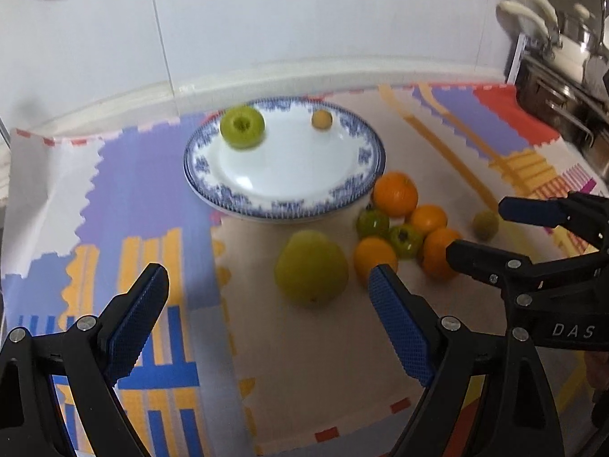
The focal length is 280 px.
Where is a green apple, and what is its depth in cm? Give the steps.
Location: (242, 127)
Opposite edges: (219, 127), (264, 127)
Span in pixels = 264 − 219 = 45 px
Real span ≈ 4.9 cm
Depth = focal length × real span ÷ span in pixels = 280 × 4.9 ÷ 45 = 30.5 cm
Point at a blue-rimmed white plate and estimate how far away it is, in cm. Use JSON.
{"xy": [227, 196], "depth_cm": 24.9}
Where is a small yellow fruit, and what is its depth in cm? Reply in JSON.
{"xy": [322, 120], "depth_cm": 32.4}
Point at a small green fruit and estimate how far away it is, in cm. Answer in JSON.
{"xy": [485, 224], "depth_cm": 19.5}
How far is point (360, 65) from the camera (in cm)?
38.3
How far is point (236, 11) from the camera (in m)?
0.297
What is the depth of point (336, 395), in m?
0.135
